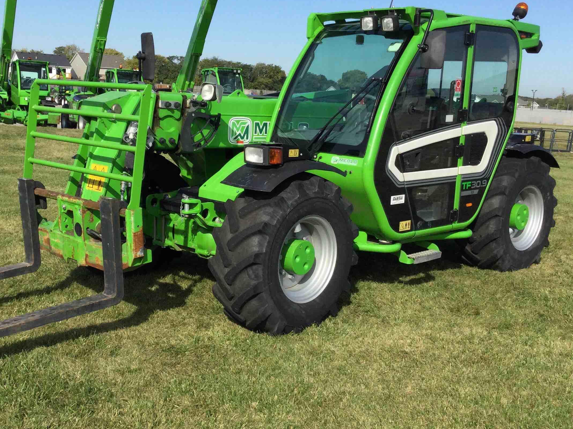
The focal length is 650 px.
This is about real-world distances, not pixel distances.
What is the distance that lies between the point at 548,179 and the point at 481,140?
1584mm

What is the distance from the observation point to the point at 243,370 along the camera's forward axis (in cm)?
421

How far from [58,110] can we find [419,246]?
355cm

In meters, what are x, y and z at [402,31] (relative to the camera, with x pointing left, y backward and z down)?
(-0.96, -5.57, -1.53)

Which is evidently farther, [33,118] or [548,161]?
[548,161]

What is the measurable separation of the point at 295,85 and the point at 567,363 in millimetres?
3138

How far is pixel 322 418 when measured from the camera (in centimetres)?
371

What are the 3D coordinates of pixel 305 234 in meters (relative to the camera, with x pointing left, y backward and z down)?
(-0.15, -5.17, 0.16)

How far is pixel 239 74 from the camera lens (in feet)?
69.5

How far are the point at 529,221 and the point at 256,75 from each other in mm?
27184

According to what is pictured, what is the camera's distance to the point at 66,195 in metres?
4.80

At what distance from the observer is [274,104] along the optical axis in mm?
6079

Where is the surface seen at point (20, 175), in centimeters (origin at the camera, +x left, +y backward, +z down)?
(507, -1209, -75)

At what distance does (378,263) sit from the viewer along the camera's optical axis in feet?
22.8

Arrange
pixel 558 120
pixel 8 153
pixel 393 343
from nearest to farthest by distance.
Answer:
pixel 393 343, pixel 8 153, pixel 558 120

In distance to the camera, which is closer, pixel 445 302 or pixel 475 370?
pixel 475 370

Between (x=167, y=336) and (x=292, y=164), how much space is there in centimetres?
158

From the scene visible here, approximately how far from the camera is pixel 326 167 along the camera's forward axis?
5.19m

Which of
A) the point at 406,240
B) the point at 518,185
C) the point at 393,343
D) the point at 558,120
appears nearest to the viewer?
the point at 393,343

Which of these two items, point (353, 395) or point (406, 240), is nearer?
point (353, 395)

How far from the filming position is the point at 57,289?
547 centimetres

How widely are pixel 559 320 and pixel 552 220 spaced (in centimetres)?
227

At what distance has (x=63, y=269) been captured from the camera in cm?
596
